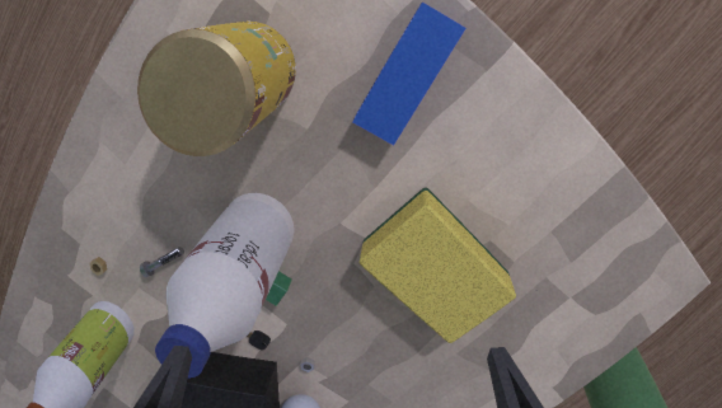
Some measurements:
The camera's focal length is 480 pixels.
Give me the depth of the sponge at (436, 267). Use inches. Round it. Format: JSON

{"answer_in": 14}

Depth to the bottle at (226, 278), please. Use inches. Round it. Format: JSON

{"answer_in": 11}

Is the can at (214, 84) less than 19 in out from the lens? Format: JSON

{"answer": true}

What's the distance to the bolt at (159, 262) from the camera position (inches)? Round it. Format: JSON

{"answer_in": 16}

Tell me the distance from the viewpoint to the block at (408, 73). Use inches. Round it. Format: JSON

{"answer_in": 13}

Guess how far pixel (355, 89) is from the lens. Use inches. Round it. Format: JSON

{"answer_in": 14}

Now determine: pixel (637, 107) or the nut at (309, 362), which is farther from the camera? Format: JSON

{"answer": "pixel (637, 107)"}

